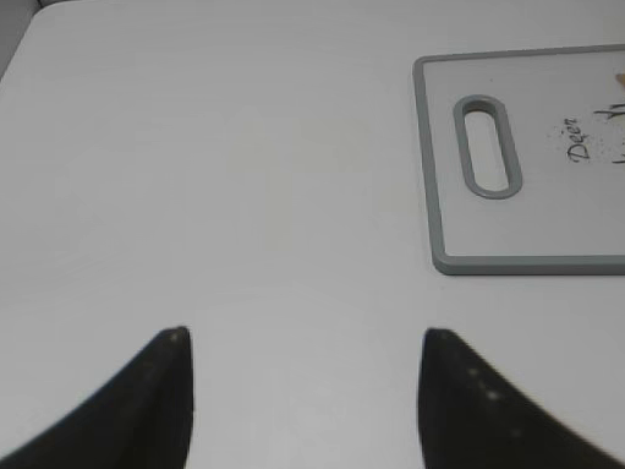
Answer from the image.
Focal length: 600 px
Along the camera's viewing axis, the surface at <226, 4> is 627 mm out.
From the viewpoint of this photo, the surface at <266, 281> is 409 mm away.
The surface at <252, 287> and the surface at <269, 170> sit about 108 mm from each other.
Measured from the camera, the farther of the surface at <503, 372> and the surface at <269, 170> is the surface at <269, 170>.
